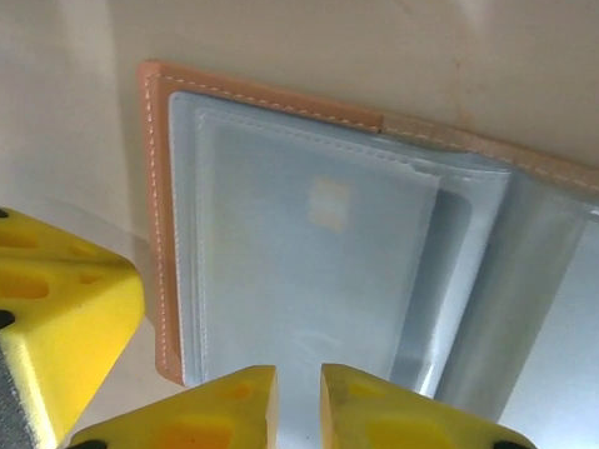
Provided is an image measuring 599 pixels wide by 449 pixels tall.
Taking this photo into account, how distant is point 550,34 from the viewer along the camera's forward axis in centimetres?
7.6

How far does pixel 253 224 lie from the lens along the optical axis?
116mm

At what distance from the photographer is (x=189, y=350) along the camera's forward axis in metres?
0.150

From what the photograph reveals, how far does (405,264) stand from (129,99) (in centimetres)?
8.1

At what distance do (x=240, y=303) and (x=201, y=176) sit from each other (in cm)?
3.5

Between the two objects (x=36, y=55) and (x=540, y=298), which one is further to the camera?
(x=36, y=55)

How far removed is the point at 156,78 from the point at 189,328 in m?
0.072

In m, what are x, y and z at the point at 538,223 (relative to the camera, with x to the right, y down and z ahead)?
(0.042, 0.000, 0.087)

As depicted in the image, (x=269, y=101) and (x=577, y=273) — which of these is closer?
(x=577, y=273)

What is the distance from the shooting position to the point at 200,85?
0.367ft

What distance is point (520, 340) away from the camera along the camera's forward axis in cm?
9.4

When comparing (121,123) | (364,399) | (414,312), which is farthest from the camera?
(121,123)

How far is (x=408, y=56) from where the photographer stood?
88mm

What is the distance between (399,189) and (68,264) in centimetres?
7.4

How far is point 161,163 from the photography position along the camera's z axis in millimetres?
128

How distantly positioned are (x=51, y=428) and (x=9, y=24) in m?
0.110

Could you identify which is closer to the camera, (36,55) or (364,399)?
(364,399)

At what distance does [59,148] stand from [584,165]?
0.139 m

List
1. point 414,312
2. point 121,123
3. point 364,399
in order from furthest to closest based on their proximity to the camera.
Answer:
point 121,123 > point 414,312 > point 364,399

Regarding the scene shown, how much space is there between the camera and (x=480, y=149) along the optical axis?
88 millimetres

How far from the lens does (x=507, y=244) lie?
9.0cm

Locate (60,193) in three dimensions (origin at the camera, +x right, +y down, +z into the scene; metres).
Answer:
(-0.078, -0.010, 0.159)

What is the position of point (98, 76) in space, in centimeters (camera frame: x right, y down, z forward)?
(-5.3, -3.9, 12.8)
